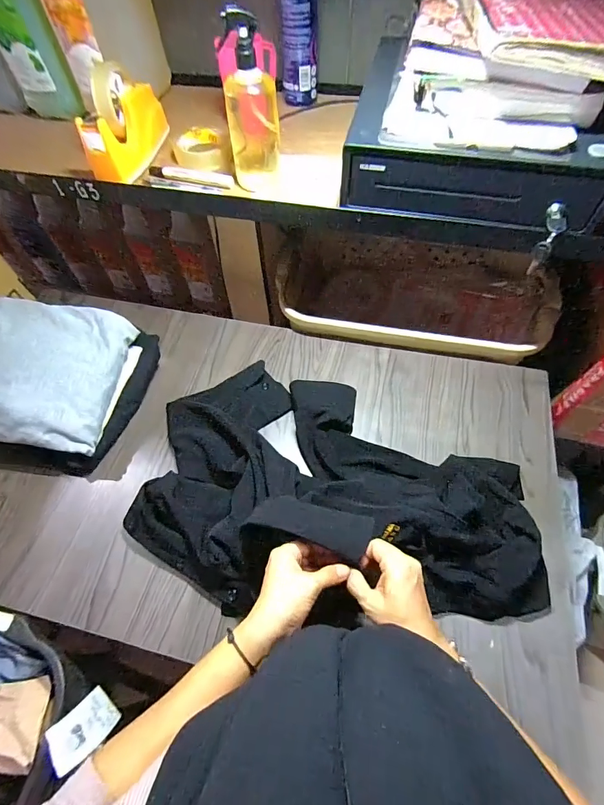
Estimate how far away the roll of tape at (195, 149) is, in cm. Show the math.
Opposite edges: (172, 149), (223, 149)
True span ≈ 8.8 cm
Span in the image = 223 − 172 = 51 px
Focal length ≈ 380 px
Depth = focal length × true span ÷ span in the image = 380 × 8.8 ÷ 51 = 65.6 cm
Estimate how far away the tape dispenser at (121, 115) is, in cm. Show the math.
Opposite edges: (115, 63), (115, 183)
True span ≈ 19.1 cm
Span in the image = 183 − 63 = 120 px
Depth = focal length × true span ÷ span in the image = 380 × 19.1 ÷ 120 = 60.5 cm
